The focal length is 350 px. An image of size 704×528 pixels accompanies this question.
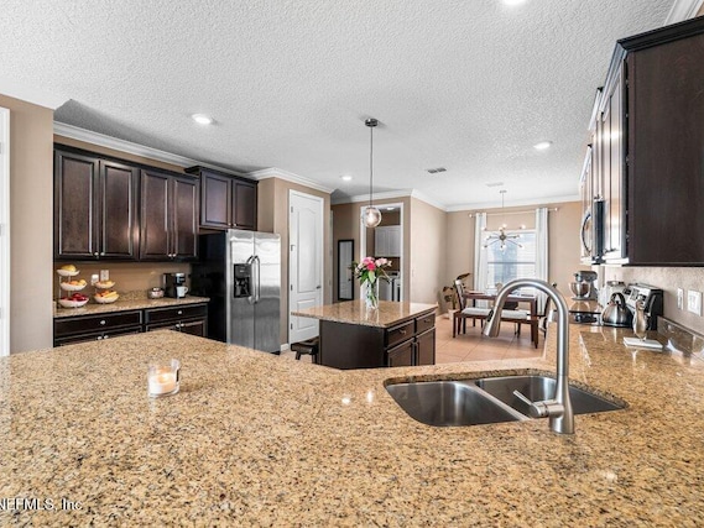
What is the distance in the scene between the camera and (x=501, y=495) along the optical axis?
618 millimetres

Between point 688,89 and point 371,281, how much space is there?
7.68ft

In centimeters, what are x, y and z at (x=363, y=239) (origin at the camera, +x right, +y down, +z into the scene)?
(21, -49, 692)

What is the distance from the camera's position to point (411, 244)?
647 centimetres

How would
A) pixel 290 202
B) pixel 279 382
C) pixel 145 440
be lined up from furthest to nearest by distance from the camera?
pixel 290 202 → pixel 279 382 → pixel 145 440

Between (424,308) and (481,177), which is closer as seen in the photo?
(424,308)

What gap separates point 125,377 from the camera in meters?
1.20

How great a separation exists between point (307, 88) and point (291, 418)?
2430mm

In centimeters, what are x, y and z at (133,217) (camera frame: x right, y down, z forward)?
(-226, -48, 354)

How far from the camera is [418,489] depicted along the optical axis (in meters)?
0.63

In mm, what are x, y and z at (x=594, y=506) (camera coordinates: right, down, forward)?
(400, 402, 600)

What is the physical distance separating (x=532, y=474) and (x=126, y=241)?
3902mm

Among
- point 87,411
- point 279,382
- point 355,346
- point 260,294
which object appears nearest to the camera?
point 87,411

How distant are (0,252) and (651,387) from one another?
3.68 metres

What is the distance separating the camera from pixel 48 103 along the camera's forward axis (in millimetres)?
2621

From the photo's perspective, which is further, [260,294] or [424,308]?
[260,294]

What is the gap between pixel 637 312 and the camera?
1.89 metres

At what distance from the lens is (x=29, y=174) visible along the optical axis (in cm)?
255

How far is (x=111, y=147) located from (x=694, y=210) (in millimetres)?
4621

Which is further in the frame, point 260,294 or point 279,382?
point 260,294

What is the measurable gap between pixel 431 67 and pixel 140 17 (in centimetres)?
174

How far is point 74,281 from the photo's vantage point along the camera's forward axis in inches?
133

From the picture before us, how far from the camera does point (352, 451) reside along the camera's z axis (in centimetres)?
75
